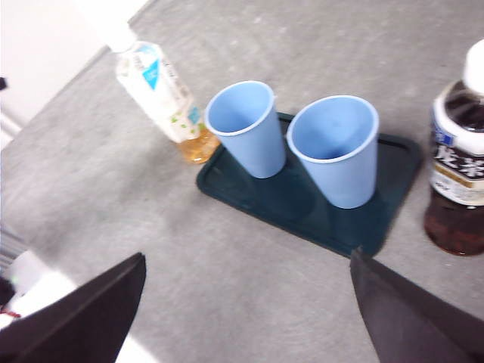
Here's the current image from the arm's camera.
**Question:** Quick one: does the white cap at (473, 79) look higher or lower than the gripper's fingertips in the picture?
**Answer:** Higher

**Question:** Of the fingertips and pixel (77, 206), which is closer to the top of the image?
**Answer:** Pixel (77, 206)

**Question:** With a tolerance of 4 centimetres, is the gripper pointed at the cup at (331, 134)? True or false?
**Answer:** False

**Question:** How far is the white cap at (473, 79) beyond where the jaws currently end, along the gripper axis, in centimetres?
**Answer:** Roughly 9.0 centimetres

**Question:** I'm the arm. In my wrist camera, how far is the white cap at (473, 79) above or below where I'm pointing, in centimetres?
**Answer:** 5.6 centimetres up

